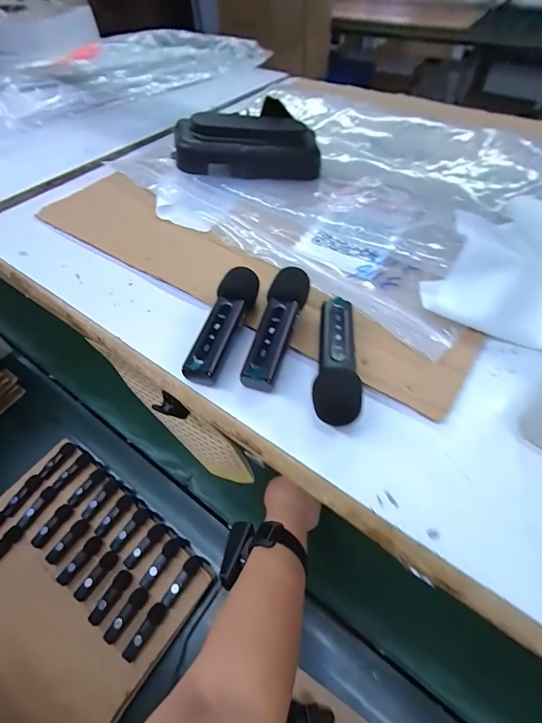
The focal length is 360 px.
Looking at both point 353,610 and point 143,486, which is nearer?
point 353,610

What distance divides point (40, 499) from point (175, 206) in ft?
1.741

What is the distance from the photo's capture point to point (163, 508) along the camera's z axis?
57.7 cm

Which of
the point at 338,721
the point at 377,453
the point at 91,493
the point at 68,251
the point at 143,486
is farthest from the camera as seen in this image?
the point at 143,486

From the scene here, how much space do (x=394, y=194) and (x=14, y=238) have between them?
259 mm

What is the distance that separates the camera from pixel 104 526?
0.522 meters

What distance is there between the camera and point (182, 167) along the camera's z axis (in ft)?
0.827

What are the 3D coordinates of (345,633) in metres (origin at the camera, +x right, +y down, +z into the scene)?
(0.101, 0.366, 0.479)

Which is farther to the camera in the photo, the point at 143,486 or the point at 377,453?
the point at 143,486

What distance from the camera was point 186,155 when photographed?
0.812 feet

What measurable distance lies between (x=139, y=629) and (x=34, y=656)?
0.135m

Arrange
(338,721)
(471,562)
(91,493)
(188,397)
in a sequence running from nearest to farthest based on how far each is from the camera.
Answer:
(471,562)
(188,397)
(338,721)
(91,493)

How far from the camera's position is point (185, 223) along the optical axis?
0.238 m

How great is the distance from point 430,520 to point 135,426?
2.044 ft

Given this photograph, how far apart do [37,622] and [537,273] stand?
649mm

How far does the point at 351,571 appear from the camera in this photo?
0.516 m

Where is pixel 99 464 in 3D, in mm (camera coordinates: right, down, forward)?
(-291, 175, 605)

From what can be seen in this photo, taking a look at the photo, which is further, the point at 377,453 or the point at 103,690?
the point at 103,690

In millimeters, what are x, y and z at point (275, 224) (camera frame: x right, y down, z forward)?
(3, -88, 227)

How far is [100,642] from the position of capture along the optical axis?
1.472ft

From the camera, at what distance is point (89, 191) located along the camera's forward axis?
27.1cm

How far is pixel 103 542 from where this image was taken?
1.693 feet

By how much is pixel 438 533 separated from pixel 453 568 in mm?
11
